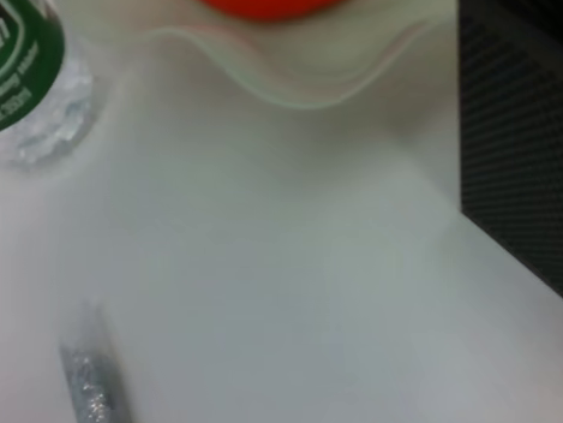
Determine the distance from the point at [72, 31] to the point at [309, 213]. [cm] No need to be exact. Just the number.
11
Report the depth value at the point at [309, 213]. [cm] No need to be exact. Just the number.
24
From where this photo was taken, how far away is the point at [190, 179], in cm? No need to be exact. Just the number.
25
